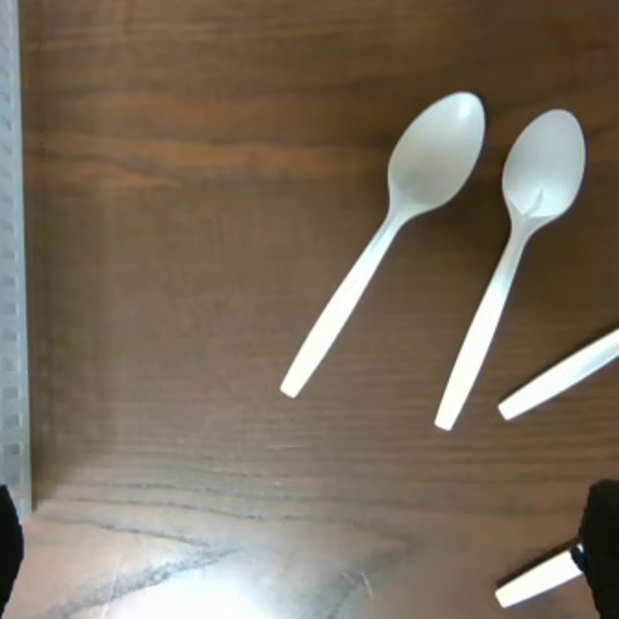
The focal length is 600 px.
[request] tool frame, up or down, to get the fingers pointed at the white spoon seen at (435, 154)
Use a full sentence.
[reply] To aim directly at the white spoon seen at (435, 154), the end effector must shift, in its own frame, up.
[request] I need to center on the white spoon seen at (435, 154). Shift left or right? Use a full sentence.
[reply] Horizontally, the white spoon seen at (435, 154) is offset from the gripper to the right.
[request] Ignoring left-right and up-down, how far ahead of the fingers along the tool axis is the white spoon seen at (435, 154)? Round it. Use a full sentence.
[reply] The approach-axis offset between the TCP and the white spoon seen at (435, 154) is 0.22 m.
